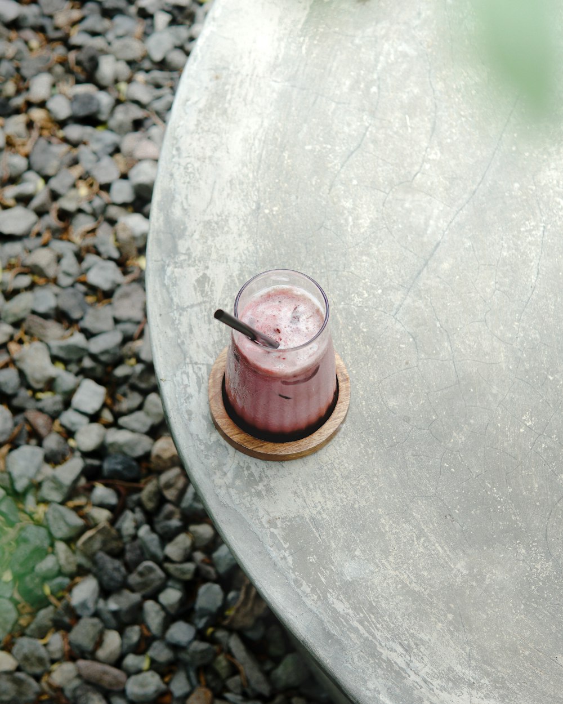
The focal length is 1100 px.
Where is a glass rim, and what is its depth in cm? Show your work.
Location: (281, 284)
Edges: (244, 284), (325, 326)
Size in pixels = sqrt((325 - 244)^2 + (326 - 284)^2) = 91 px
Actual size: about 6.6 cm
Distance from the camera = focal length * actual size / size in pixels = 1100 * 6.6 / 91 = 79.8 cm
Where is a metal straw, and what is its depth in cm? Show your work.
Location: (245, 329)
Edges: (215, 312), (277, 347)
Size in pixels = sqrt((277 - 215)^2 + (347 - 312)^2) = 71 px
Actual size: about 4.9 cm
Distance from the camera = focal length * actual size / size in pixels = 1100 * 4.9 / 71 = 75.9 cm
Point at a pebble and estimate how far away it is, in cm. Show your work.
Location: (102, 674)
Edges: (76, 664), (124, 684)
Size in pixels = sqrt((124 - 76)^2 + (684 - 664)^2) = 52 px
Actual size: about 5.5 cm
Distance from the camera = focal length * actual size / size in pixels = 1100 * 5.5 / 52 = 116.3 cm
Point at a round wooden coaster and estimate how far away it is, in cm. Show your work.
Location: (264, 444)
Edges: (211, 416), (341, 424)
Size in pixels = sqrt((341 - 211)^2 + (424 - 416)^2) = 130 px
Actual size: about 9.7 cm
Distance from the camera = focal length * actual size / size in pixels = 1100 * 9.7 / 130 = 82.1 cm
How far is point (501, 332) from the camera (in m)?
0.885
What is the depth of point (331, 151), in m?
0.957
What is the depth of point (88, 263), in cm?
144.4
